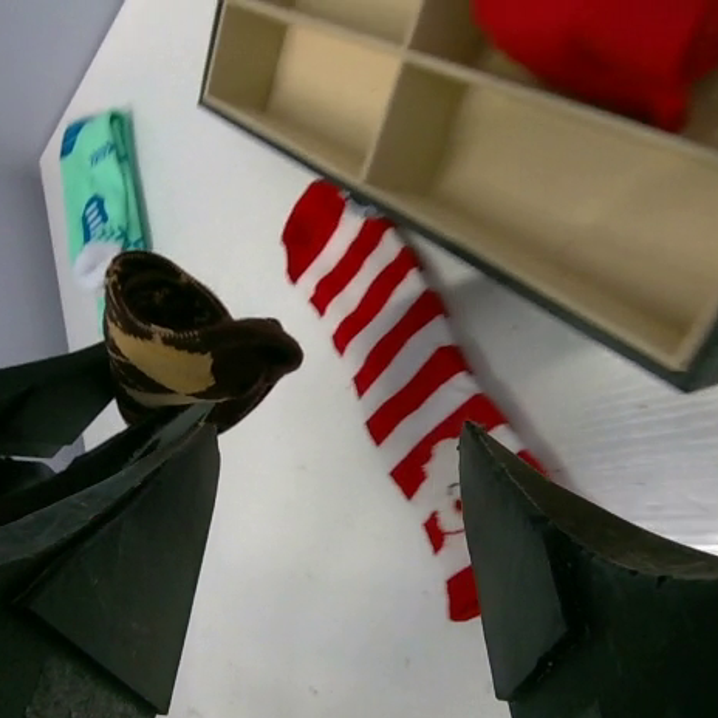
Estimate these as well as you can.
How far is the plain red roll at column 608, row 47 from the end of the gripper fingers, in inches? Number only.

6.1

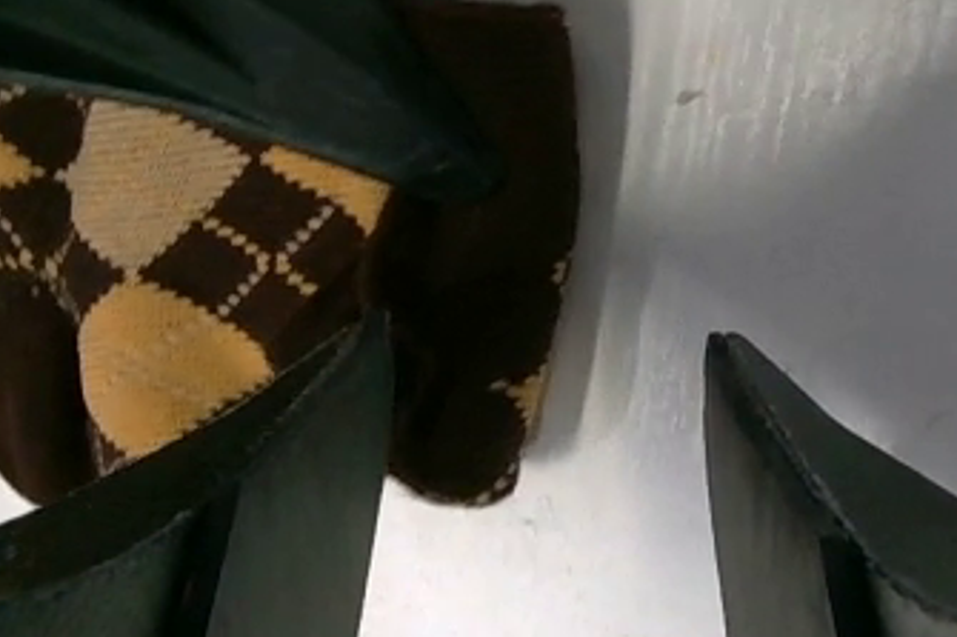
How far is the argyle sock at column 109, row 241 from the end of the gripper fingers, in inches? Number only.

3.9

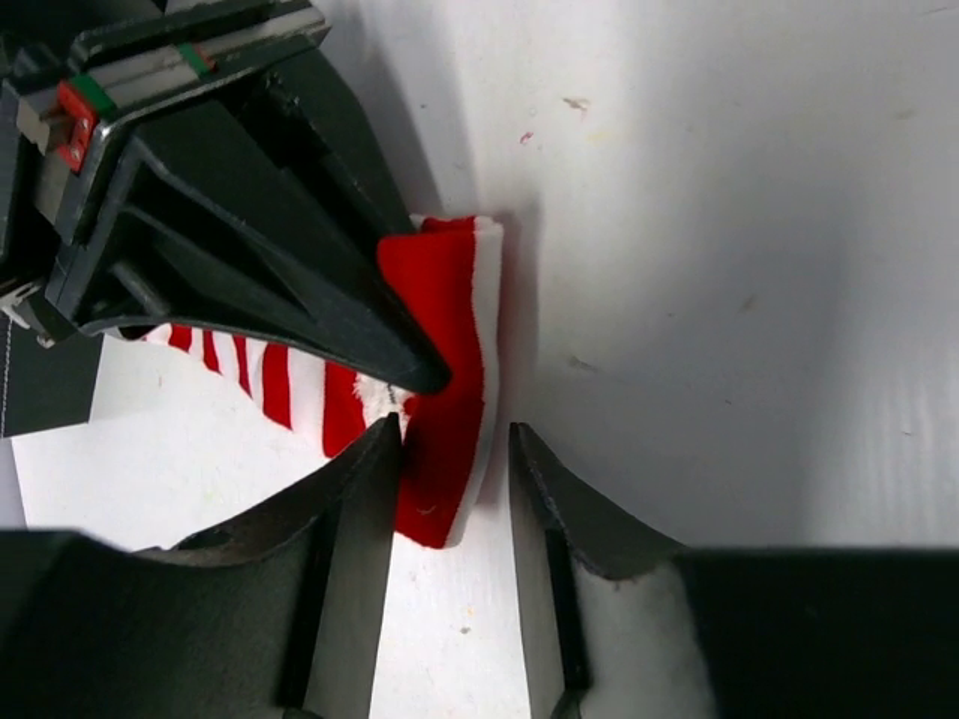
How far is the striped sock at column 450, row 300 from the end of the gripper fingers, in inches? Number only.

1.4

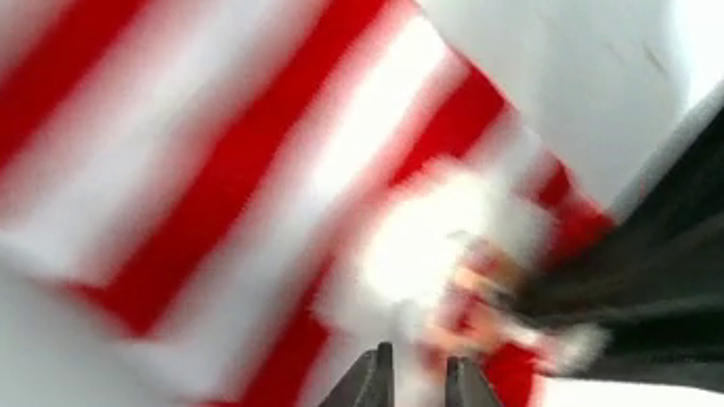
How far is the sock at column 162, row 101 from the end of the gripper fingers, in inches? Number only.

2.5

